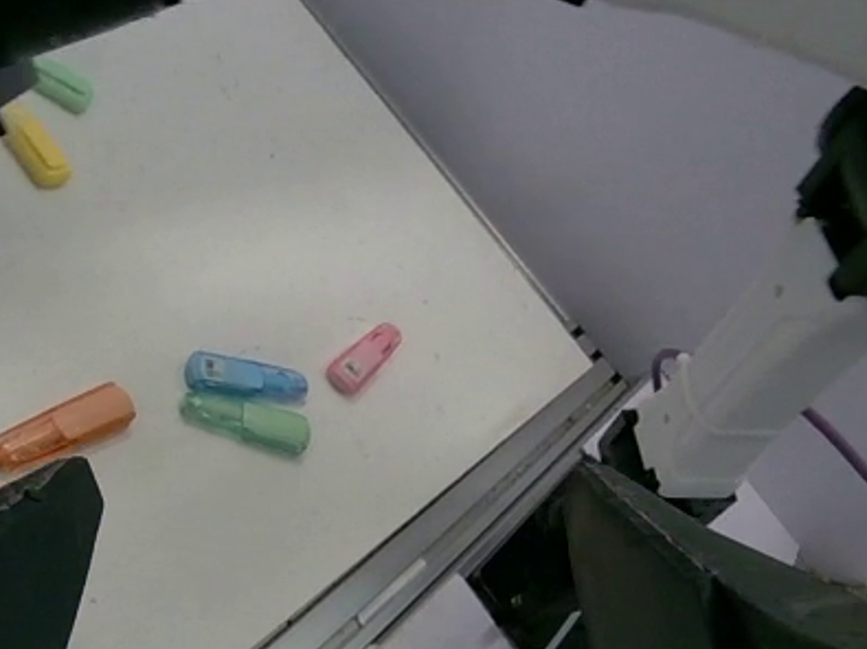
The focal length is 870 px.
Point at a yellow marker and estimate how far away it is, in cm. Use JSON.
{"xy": [31, 145], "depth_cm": 55.1}
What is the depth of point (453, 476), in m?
0.632
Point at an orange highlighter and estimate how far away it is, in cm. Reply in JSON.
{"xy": [99, 413], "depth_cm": 48.2}
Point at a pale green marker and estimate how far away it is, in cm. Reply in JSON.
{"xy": [271, 428], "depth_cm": 54.4}
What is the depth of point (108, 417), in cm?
48.3
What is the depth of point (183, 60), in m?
0.709
